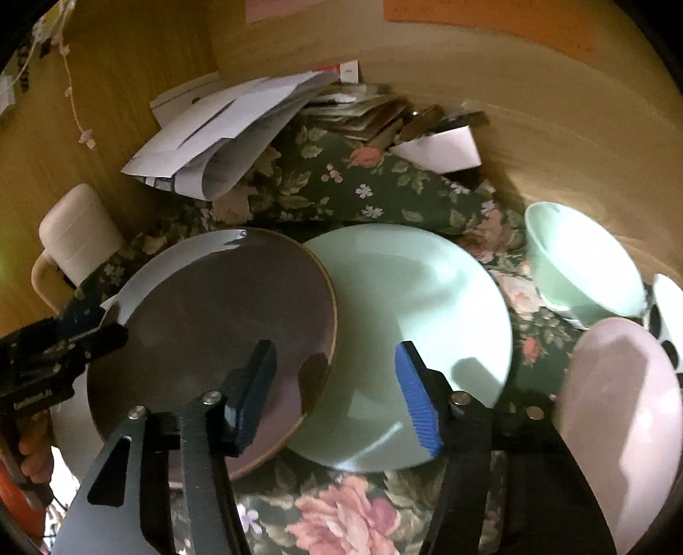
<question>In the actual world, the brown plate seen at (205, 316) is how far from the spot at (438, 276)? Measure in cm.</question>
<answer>Just about 18.4 cm.</answer>
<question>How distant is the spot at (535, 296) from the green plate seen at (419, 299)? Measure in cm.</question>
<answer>Roughly 10.6 cm.</answer>
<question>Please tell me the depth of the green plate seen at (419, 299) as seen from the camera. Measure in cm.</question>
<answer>Looks like 18.8 cm.</answer>
